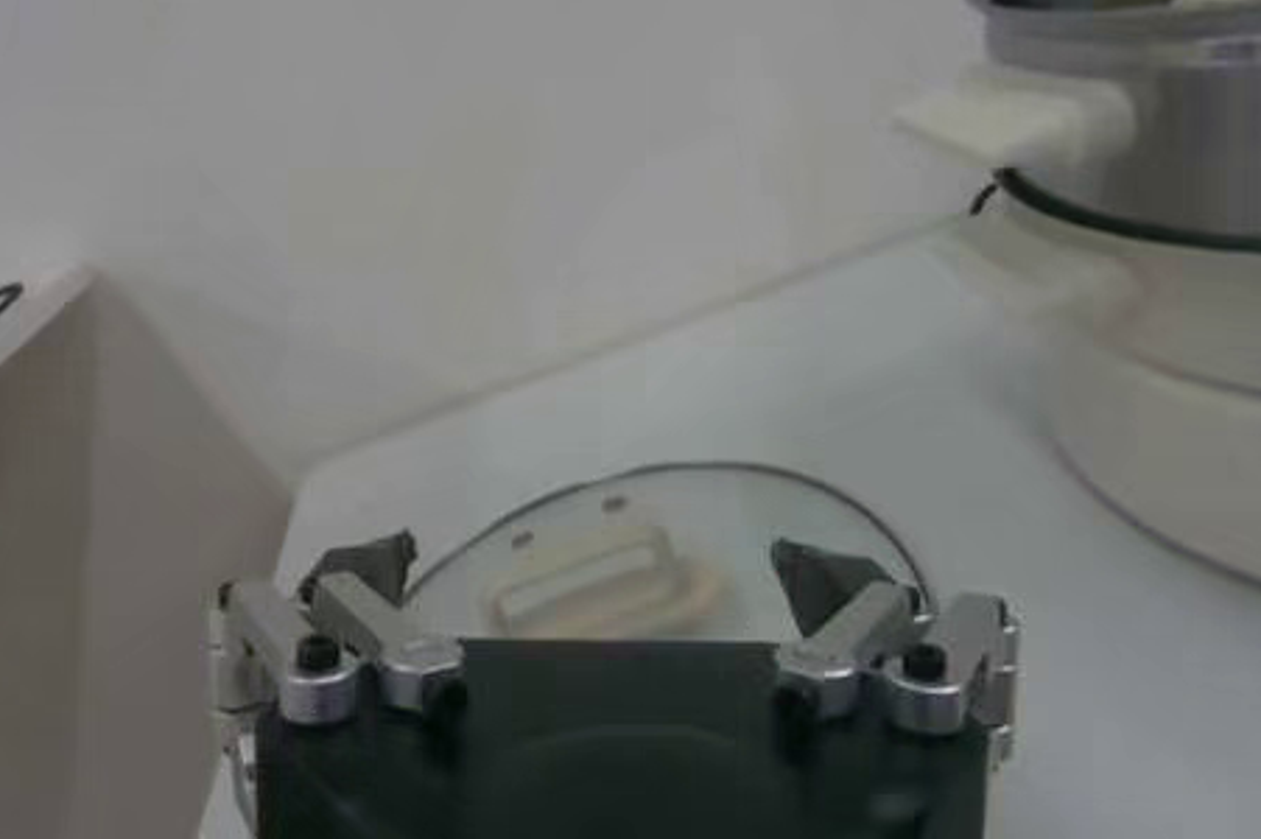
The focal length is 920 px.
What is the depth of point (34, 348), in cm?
66.9
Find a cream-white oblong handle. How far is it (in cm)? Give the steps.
Location: (1019, 118)
Edge pixels: (898, 117), (1133, 117)
Size in pixels = 1133 - 898 = 235 px
Real size ≈ 8.0 cm
Depth = focal length × real size / size in pixels = 920 × 8.0 / 235 = 31.3 cm
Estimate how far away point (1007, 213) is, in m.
0.370
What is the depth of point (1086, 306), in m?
0.324
